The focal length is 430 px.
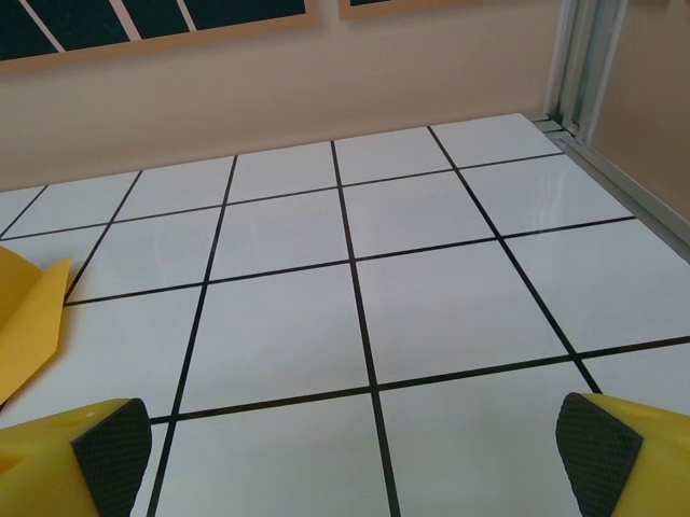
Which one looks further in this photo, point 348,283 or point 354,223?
point 354,223

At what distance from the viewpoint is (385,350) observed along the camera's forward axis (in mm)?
226

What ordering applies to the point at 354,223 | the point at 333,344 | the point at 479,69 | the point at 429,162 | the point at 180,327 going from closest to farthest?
1. the point at 333,344
2. the point at 180,327
3. the point at 354,223
4. the point at 429,162
5. the point at 479,69

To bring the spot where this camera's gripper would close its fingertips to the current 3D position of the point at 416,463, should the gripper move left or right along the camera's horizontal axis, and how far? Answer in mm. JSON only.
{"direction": "right", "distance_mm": 28}

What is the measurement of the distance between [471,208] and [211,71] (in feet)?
0.958

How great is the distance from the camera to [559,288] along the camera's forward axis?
0.245 m

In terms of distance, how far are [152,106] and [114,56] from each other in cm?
5.3

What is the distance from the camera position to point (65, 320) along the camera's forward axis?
274 mm

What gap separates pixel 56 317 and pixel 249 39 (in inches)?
11.85

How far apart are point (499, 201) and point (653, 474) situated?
274 mm

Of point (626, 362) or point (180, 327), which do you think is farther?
point (180, 327)

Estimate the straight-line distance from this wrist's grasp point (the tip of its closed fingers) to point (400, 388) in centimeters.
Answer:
12.0

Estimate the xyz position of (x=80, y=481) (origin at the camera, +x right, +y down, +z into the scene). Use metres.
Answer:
(-0.045, 0.037, 0.072)

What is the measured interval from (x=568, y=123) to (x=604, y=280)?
0.920 feet

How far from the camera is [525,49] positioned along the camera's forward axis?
17.29 inches

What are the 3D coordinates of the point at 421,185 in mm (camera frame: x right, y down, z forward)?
(63, -64, 350)

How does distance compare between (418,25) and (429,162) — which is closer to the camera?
(429,162)

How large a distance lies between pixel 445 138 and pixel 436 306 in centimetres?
22.5

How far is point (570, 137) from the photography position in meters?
0.385

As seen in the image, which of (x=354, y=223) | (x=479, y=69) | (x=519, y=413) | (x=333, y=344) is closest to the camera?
(x=519, y=413)

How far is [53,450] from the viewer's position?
69 millimetres

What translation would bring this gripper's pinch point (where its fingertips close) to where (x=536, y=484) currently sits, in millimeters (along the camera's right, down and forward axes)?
(74, 53, 74)

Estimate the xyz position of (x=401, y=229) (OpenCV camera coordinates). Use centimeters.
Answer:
(4.1, -2.4, 30.6)

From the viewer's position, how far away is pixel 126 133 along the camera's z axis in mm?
449

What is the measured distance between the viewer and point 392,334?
23.4cm

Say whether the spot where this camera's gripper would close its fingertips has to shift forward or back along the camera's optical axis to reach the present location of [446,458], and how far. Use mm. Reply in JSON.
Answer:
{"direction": "forward", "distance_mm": 86}

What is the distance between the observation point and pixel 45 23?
0.385m
